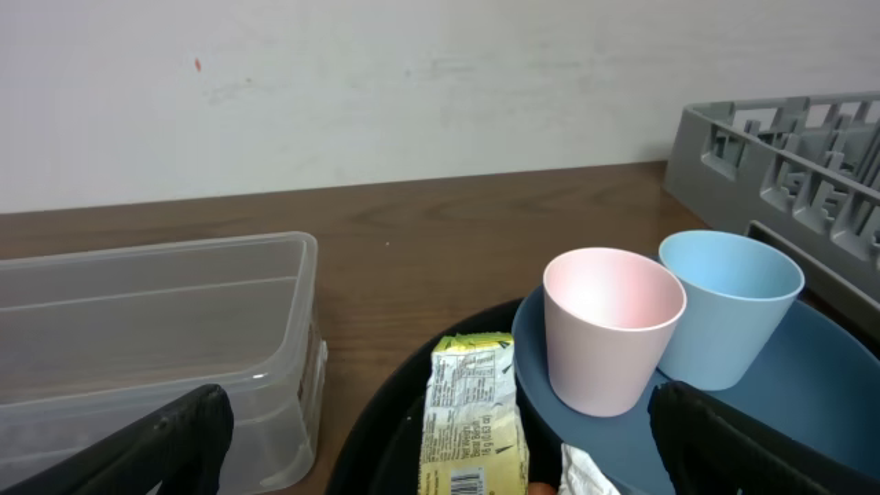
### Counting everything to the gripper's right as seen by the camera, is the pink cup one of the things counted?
yes

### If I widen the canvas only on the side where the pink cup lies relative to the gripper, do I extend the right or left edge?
right

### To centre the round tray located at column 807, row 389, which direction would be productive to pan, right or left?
right

